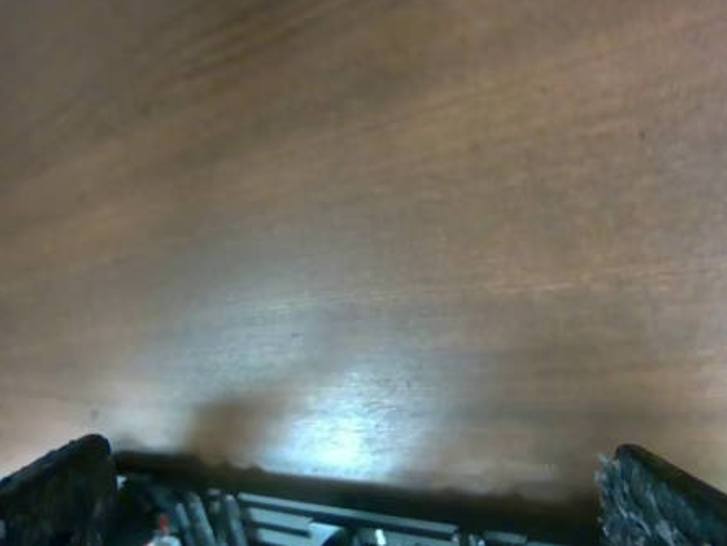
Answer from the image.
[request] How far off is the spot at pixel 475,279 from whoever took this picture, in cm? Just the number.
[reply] 30.5
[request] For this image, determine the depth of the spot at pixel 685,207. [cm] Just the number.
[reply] 24.0
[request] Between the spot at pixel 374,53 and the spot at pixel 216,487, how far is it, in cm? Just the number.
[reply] 38.6
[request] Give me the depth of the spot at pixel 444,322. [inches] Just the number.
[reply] 12.7
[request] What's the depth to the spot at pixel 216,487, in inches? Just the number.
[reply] 18.7
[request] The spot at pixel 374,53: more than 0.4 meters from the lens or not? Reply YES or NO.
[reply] NO.
